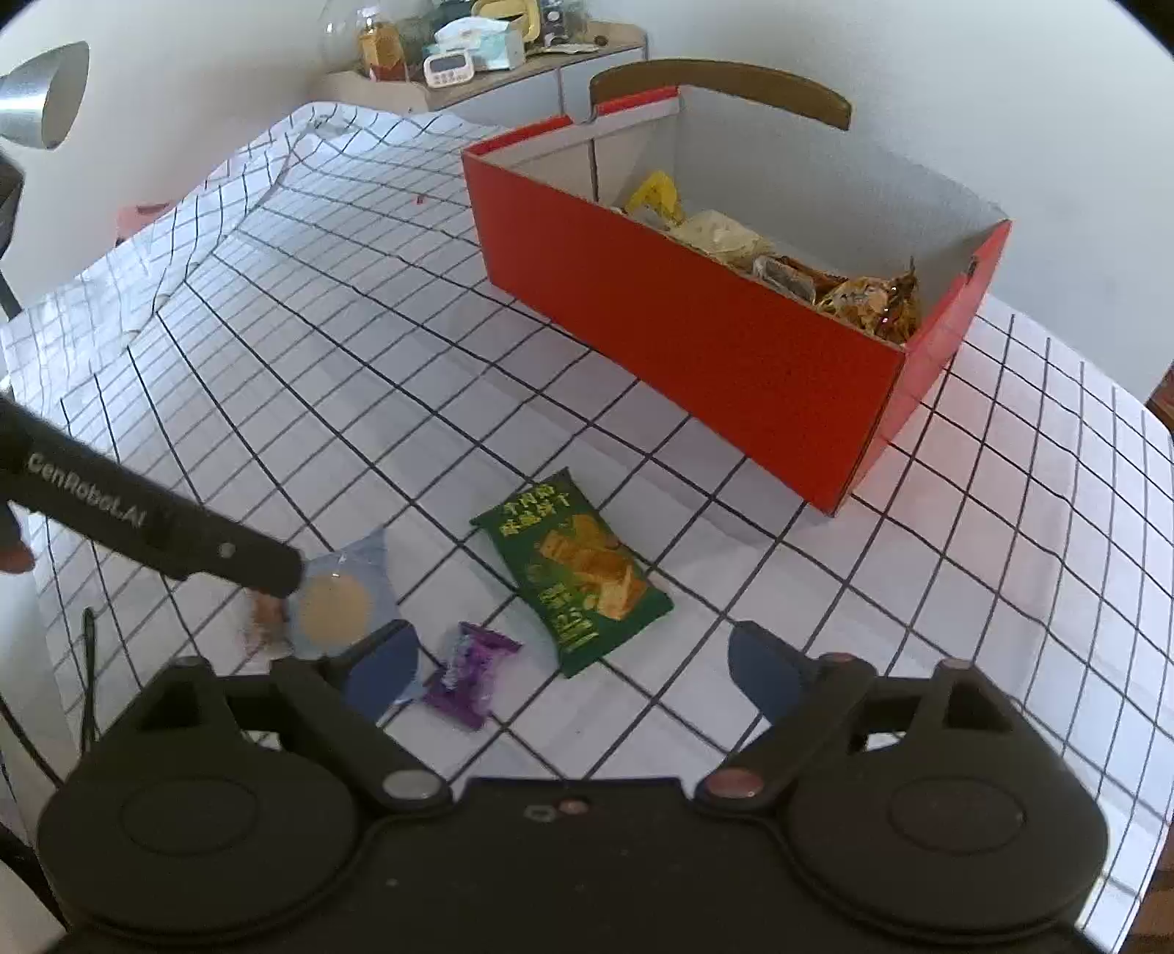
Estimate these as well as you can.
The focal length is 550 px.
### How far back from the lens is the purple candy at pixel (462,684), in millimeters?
207 millimeters

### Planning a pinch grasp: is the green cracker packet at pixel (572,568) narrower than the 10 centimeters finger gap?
Yes

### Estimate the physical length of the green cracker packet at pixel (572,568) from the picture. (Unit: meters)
0.080 meters

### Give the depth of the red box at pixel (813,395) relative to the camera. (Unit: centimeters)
19.8 centimeters

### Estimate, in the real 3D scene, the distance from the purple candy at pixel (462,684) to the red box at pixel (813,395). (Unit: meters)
0.180 meters

